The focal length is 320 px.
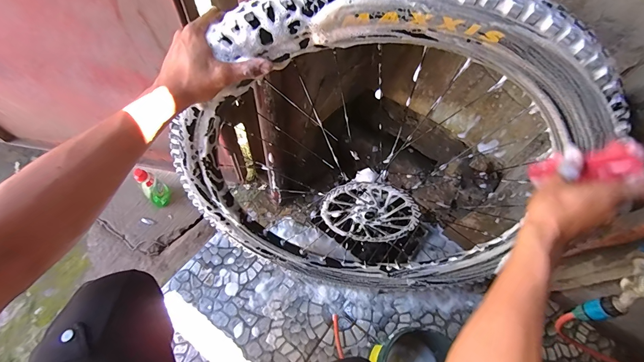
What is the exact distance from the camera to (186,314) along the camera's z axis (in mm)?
783

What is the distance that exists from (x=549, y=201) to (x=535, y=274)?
9.8cm

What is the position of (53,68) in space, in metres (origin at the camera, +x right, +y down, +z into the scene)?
(-0.516, -0.215, 0.608)

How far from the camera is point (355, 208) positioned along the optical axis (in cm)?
55.7

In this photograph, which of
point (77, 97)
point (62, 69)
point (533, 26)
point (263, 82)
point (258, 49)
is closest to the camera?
point (533, 26)

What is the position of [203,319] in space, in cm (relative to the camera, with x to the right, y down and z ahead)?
(-29.5, 34.5, 78.8)

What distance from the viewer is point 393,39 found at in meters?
0.364

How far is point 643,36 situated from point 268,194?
82.6cm

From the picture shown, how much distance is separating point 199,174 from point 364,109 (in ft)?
1.521

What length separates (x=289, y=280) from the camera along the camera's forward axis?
85.3cm

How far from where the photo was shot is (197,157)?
0.553 metres

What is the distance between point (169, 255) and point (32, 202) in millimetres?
636

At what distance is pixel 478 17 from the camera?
1.058ft

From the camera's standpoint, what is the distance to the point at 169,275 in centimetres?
84.1

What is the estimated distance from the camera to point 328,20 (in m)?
0.346

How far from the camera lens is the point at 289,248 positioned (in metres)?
0.784

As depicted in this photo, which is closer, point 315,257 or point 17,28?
point 17,28

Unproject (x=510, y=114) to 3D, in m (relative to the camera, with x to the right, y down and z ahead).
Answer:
(0.369, -0.130, 0.618)

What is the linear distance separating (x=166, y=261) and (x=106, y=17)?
0.607m

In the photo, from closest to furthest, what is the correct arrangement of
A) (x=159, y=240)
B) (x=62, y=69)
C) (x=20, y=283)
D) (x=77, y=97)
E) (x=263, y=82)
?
(x=20, y=283) < (x=263, y=82) < (x=62, y=69) < (x=77, y=97) < (x=159, y=240)

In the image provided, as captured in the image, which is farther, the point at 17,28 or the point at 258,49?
the point at 17,28

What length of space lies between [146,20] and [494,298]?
2.081 ft

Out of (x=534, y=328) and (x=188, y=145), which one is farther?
(x=188, y=145)
